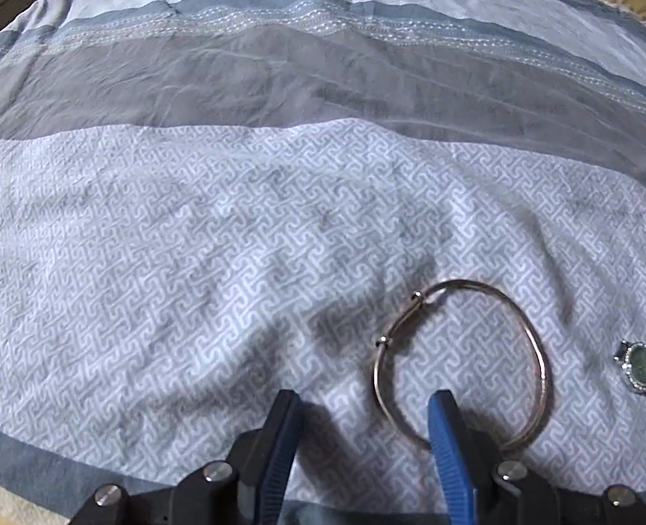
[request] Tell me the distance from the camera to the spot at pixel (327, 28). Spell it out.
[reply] eleven inches
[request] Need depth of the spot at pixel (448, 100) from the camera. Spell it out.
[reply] nine inches
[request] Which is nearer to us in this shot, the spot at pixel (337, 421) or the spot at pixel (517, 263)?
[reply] the spot at pixel (337, 421)
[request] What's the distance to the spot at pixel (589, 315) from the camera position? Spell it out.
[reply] five inches
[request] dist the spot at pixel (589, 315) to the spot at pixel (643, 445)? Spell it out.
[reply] three inches
